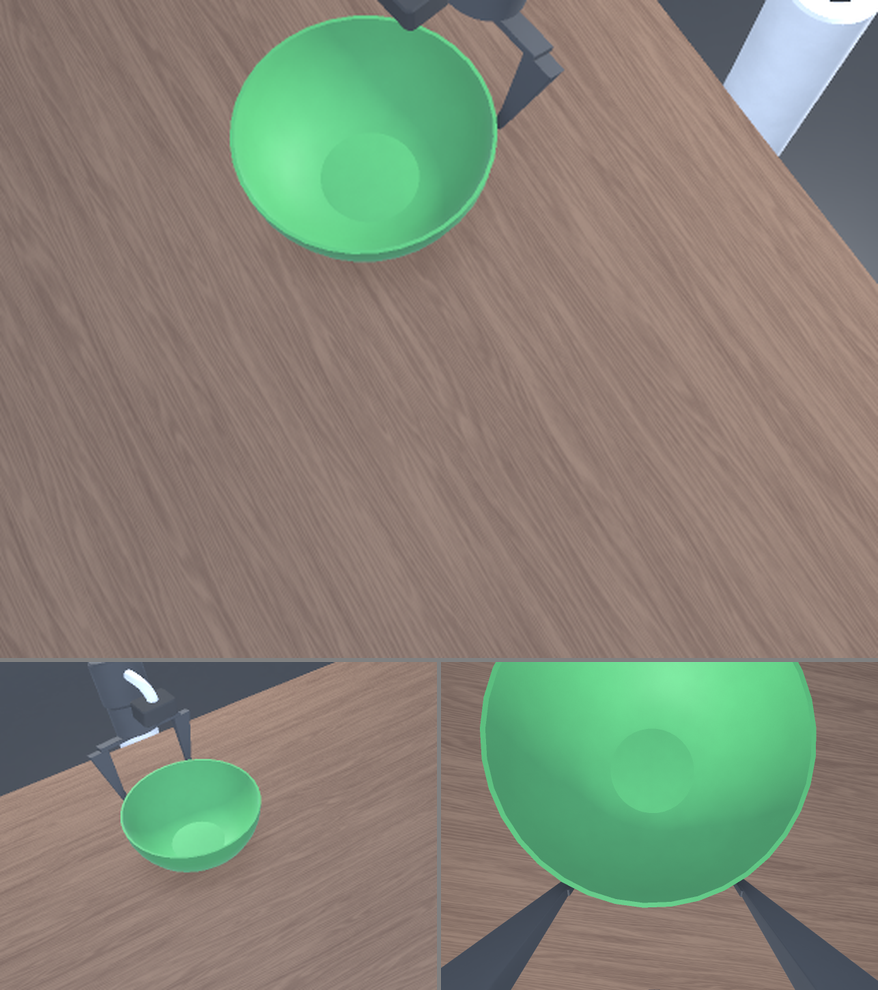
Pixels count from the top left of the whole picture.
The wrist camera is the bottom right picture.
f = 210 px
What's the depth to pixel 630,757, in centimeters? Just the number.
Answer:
19.8
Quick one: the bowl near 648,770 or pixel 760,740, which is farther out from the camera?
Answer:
bowl near 648,770
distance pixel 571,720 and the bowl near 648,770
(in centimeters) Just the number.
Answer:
7.7
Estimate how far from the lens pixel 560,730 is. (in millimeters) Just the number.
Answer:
168
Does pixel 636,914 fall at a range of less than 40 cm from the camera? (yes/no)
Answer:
yes
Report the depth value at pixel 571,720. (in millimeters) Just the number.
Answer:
171
